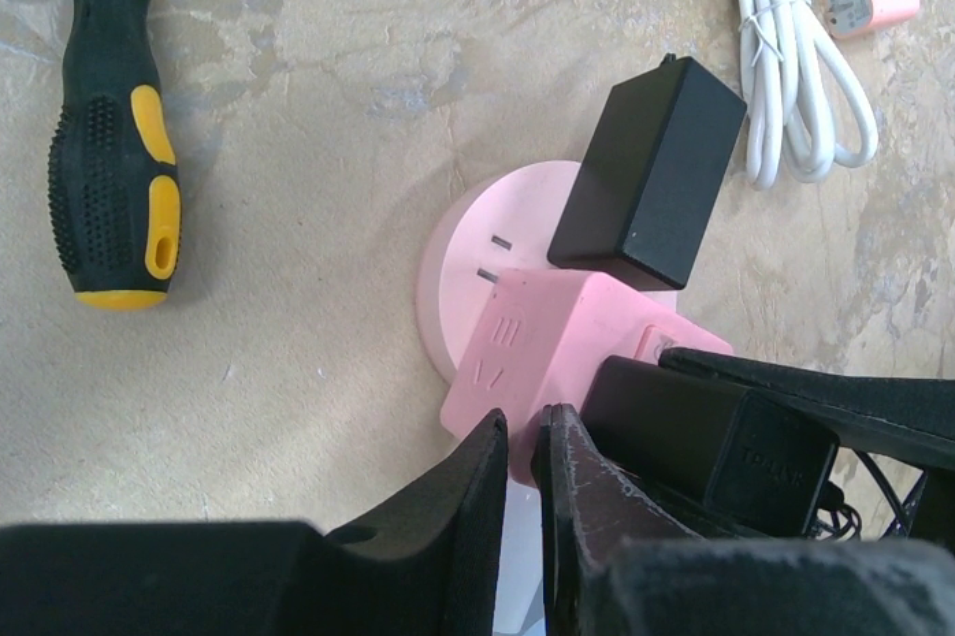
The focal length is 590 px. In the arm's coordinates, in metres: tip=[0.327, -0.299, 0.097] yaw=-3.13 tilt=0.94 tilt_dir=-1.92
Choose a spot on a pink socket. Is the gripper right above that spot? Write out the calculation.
Pink socket: pixel (521, 339)
Going straight down, the gripper lands at: (443, 382)
Error right in the image ≈ 0.004 m
Error up in the image ≈ 0.018 m
Image right, in the arm's axes = (cos(yaw), sin(yaw)) = (cos(-3.13), sin(-3.13)) = (-1.000, -0.012)
Image up, in the arm's axes = (-sin(yaw), cos(yaw)) = (0.012, -1.000)
Move = error right × image right + error up × image up = 0.004 × (-1.000, -0.012) + 0.018 × (0.012, -1.000) = (-0.004, -0.018) m
New position = tip + move = (0.327, -0.299) + (-0.004, -0.018) = (0.323, -0.317) m
Length of the move = √((-0.004)² + (-0.018)²) = 0.018 m
Lined up (within 0.02 m)? 0.018 < 0.02, so yes
